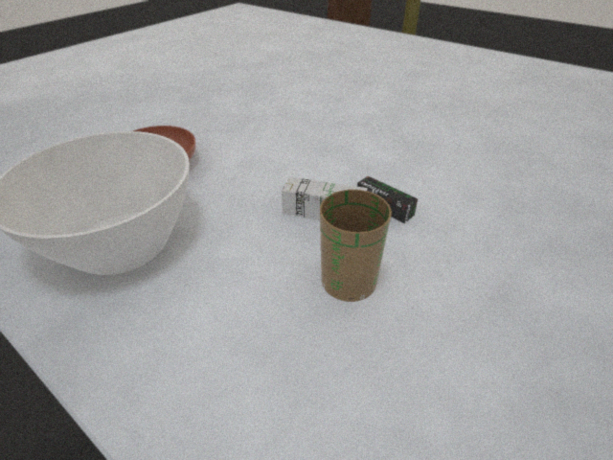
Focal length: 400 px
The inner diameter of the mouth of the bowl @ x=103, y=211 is 12.6 centimeters.
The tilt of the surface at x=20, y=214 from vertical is 23 deg.
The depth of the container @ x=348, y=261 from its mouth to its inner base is 5.5 centimeters.
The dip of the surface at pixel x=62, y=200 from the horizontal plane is 62 deg.
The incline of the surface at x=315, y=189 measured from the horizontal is 0 deg.
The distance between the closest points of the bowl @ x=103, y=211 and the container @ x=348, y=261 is 9.6 centimeters.
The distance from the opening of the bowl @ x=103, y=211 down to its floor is 6.1 centimeters.
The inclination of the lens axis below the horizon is 41 deg.
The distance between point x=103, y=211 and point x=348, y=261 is 22.0 centimeters.
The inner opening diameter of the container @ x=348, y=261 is 4.2 centimeters.
